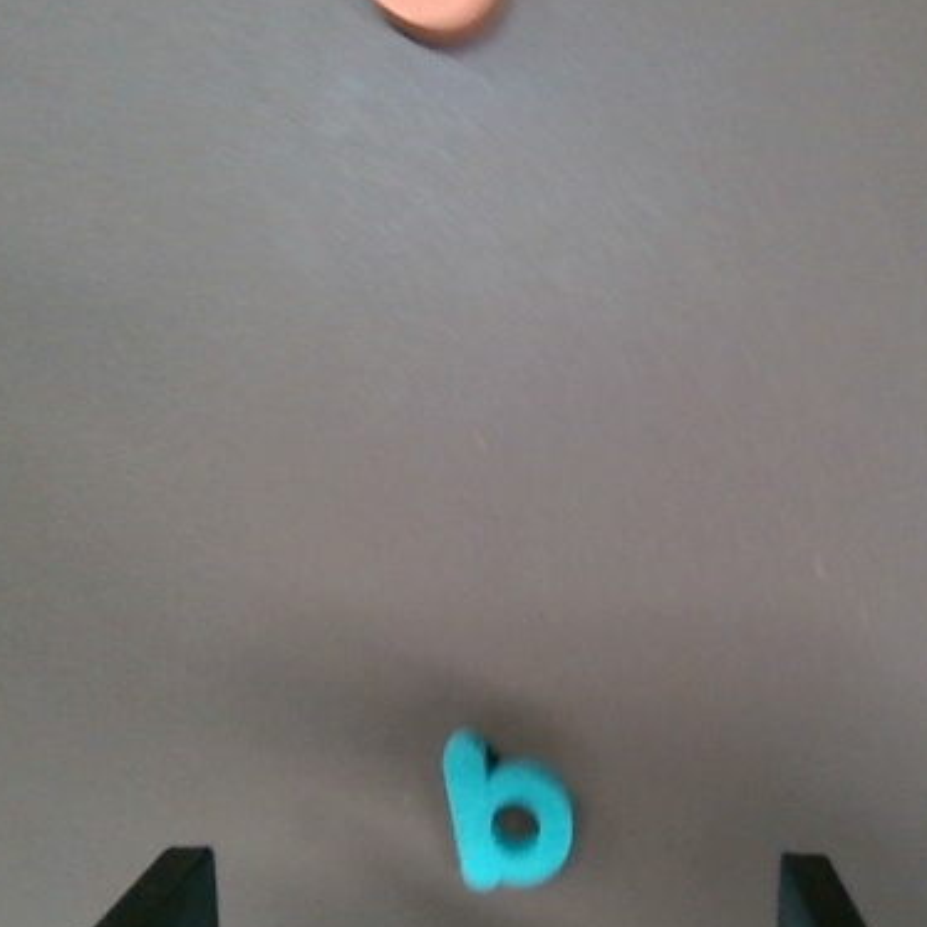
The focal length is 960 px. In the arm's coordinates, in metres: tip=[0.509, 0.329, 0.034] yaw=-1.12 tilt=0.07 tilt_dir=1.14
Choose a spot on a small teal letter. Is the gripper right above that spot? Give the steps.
Small teal letter: pixel (482, 784)
Going straight down, the gripper lands at: (522, 804)
Offset right in the picture ≈ -0.009 m
Offset up in the picture ≈ 0.004 m
Picture right, in the arm's axes = (cos(yaw), sin(yaw)) = (cos(-1.12), sin(-1.12)) = (0.436, -0.900)
Picture up, in the arm's axes = (-sin(yaw), cos(yaw)) = (0.900, 0.436)
Move = offset right × picture right + offset up × picture up = -0.009 × (0.436, -0.900) + 0.004 × (0.900, 0.436) = (0.000, 0.010) m
New position = tip + move = (0.509, 0.329) + (0.000, 0.010) = (0.509, 0.339) m
Length of the move = √(0.000² + 0.010²) = 0.010 m
Lined up (within 0.02 m)? 0.010 < 0.02, so yes
